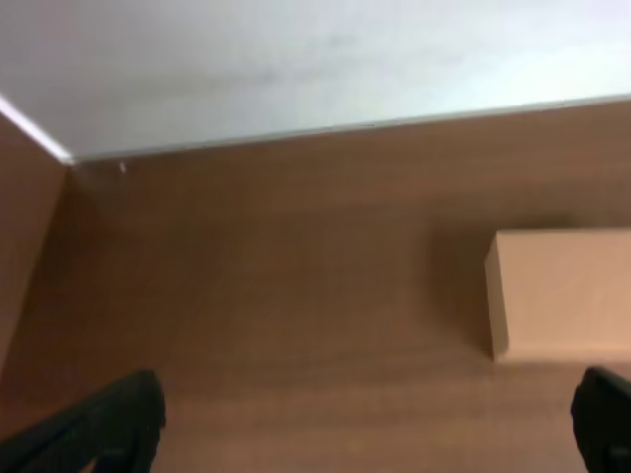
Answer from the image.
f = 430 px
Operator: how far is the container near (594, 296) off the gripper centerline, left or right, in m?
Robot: 0.236 m to the right
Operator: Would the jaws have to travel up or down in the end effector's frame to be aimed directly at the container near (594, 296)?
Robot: down
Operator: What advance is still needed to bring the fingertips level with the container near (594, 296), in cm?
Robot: 31.6 cm
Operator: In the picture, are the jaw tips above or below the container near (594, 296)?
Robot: below
